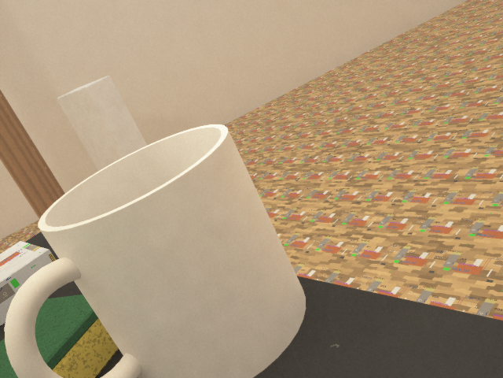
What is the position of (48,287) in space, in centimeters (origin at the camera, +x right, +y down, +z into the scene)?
(-7.4, 3.6, 18.2)

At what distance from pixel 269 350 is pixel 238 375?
0.02 metres

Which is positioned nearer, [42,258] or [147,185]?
[147,185]

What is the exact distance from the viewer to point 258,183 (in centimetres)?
239.1

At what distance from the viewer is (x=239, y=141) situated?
3241 millimetres

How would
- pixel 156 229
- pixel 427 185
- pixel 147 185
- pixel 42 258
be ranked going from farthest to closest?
1. pixel 427 185
2. pixel 42 258
3. pixel 147 185
4. pixel 156 229

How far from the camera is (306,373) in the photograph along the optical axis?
0.635 ft

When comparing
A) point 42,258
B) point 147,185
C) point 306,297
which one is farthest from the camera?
point 42,258

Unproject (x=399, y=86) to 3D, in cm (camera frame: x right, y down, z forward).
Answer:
(84.3, -58.4, 283.6)

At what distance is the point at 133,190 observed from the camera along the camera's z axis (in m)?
0.26

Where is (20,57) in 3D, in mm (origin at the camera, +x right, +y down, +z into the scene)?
(-1562, -883, 3364)

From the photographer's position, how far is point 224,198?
0.627 feet

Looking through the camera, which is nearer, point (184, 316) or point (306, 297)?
point (184, 316)

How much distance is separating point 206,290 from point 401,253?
131.0 cm

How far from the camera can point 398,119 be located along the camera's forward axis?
2371mm

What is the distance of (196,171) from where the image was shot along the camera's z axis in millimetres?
182

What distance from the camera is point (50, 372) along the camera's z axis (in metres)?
0.18

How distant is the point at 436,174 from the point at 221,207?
1680mm

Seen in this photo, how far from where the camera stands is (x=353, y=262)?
1472mm

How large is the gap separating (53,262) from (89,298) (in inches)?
0.93

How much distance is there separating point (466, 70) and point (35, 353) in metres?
2.77

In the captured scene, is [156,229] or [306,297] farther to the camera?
[306,297]

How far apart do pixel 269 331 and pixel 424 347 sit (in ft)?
0.20
